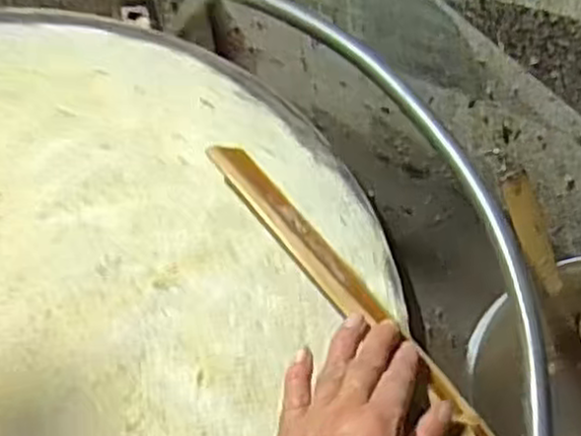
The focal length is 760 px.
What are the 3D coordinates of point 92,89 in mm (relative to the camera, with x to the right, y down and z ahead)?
(-141, -97, 642)

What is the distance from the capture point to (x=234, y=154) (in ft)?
1.862

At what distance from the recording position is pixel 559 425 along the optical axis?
2.331ft

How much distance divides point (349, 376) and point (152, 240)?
194 millimetres

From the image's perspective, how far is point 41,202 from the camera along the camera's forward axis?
59.8 cm

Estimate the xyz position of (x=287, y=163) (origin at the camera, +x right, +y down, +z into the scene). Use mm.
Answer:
(3, -40, 583)

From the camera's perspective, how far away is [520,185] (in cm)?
64.8

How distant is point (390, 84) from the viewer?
0.637 m

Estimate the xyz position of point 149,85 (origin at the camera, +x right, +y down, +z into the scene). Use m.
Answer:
(-0.099, -0.100, 0.633)

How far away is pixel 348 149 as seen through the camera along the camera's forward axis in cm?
100.7

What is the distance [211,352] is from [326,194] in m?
0.138

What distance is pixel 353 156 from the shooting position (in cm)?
101.1

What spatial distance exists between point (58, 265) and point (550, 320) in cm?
42.7

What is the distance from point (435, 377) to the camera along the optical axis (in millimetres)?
470

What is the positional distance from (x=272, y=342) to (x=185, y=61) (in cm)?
25.3

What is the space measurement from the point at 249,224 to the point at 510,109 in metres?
0.385

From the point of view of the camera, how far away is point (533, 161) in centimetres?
83.7

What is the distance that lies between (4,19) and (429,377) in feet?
1.486
